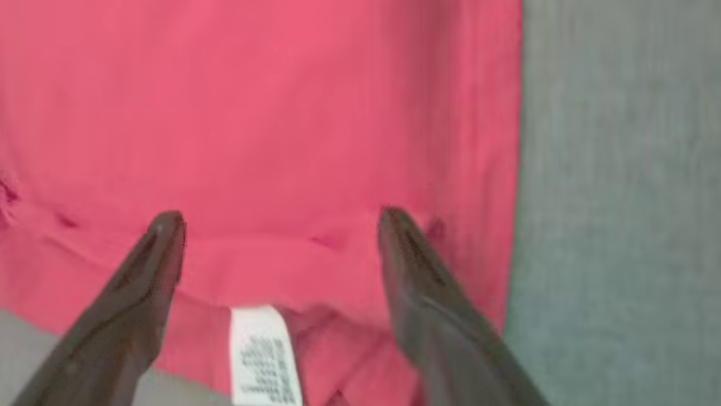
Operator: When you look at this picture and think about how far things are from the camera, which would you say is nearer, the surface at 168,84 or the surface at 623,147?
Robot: The surface at 623,147
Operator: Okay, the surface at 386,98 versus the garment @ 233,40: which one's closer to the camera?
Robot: The surface at 386,98
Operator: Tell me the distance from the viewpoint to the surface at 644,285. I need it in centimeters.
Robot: About 14.8 centimeters
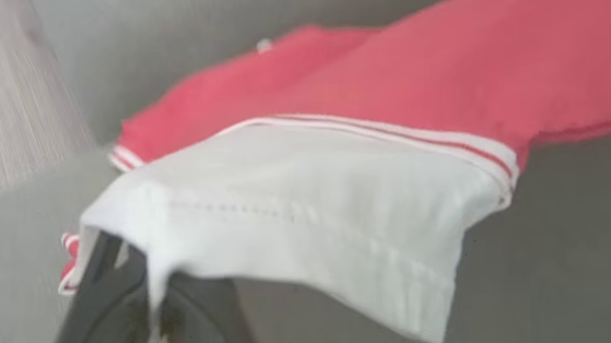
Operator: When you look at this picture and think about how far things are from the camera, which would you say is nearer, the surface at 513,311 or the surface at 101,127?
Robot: The surface at 513,311
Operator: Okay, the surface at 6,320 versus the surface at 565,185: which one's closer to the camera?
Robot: The surface at 6,320
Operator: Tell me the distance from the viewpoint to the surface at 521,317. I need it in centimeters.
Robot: About 31.9 centimeters
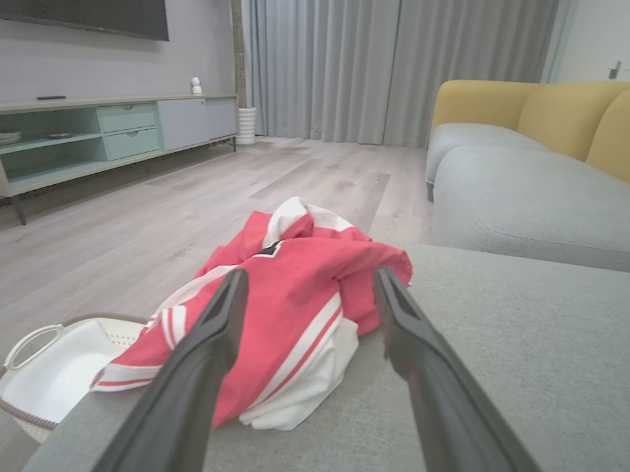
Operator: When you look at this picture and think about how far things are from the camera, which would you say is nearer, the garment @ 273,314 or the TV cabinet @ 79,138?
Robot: The garment
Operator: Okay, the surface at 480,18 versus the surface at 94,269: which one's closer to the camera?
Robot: The surface at 94,269
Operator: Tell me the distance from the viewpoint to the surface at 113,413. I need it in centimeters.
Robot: About 23.4 centimeters
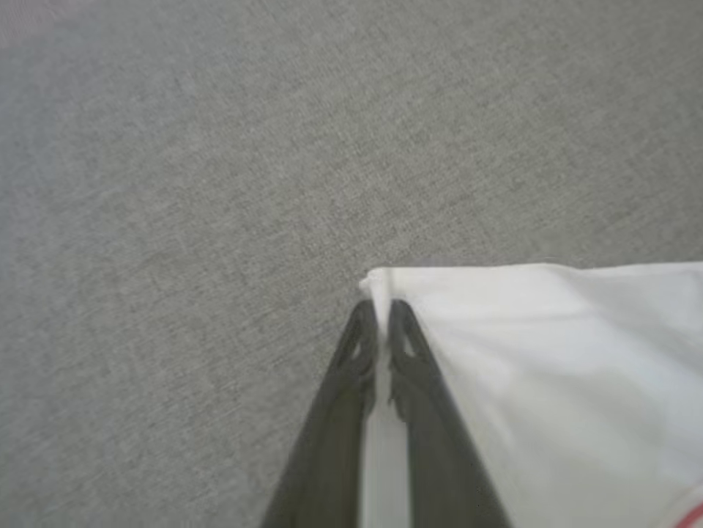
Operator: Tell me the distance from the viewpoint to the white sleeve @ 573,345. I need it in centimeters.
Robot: About 9.3 centimeters
